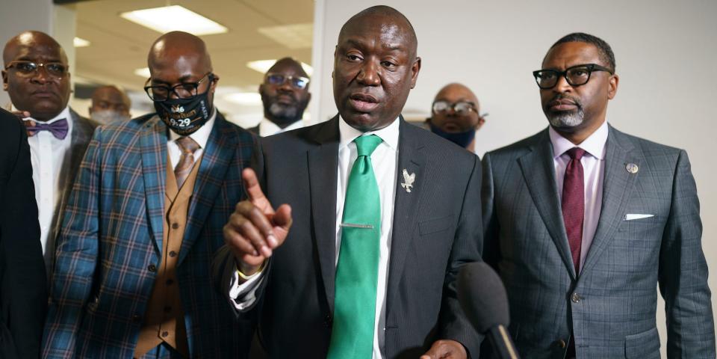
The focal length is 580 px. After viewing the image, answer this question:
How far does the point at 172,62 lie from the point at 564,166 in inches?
55.7

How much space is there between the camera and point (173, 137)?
2086 millimetres

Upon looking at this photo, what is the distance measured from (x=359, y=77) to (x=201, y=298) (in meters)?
0.91

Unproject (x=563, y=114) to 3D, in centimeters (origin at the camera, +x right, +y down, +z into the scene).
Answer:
(70, -22, 197)

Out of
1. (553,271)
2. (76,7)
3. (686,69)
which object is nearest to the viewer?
(553,271)

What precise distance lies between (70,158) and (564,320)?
2.06 meters

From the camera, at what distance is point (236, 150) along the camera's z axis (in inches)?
80.5

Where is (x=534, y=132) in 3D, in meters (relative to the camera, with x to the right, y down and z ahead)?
(1.18, -0.32, 3.89)

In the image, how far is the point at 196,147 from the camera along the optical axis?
2.06 m

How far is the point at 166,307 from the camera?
1892 mm

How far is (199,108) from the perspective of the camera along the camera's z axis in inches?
79.9

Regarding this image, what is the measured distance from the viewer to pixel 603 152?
6.60ft

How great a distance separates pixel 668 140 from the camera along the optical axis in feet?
11.6

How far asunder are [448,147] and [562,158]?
2.01ft

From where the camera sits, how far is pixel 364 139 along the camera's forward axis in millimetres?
1528

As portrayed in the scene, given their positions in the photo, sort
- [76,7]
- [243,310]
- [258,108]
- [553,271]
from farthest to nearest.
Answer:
[258,108]
[76,7]
[553,271]
[243,310]

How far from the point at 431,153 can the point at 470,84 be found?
2.56 metres

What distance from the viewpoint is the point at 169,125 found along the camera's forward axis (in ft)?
6.65

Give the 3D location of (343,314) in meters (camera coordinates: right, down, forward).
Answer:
(-0.04, 0.33, 1.39)

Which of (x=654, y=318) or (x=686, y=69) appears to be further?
(x=686, y=69)

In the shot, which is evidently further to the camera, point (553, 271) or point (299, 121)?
point (299, 121)

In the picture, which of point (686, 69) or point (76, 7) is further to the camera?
point (76, 7)

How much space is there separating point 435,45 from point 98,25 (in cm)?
392
